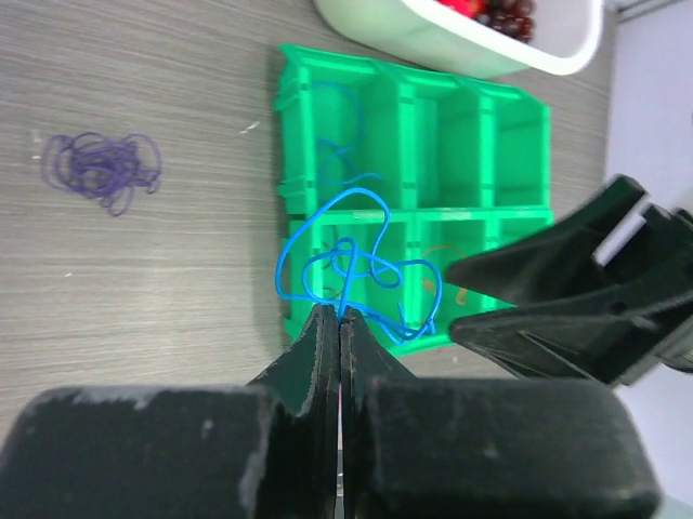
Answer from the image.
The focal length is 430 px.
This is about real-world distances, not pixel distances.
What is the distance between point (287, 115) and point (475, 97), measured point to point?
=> around 230 mm
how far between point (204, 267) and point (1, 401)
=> around 199 mm
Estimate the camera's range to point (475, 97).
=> around 504 mm
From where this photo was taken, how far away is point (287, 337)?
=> around 482 mm
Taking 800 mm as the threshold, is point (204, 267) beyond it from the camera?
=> no
